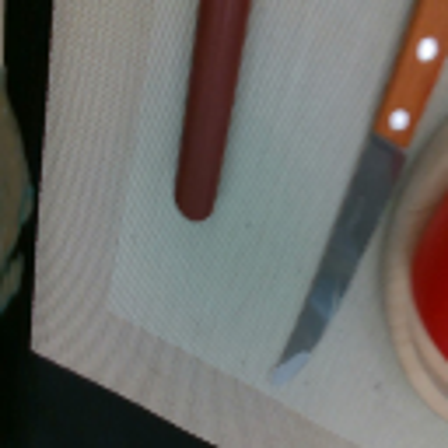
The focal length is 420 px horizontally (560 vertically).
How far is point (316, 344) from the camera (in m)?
0.236
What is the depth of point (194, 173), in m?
0.199
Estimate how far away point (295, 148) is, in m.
0.202
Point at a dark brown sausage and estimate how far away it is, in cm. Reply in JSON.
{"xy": [222, 22], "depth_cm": 17.5}
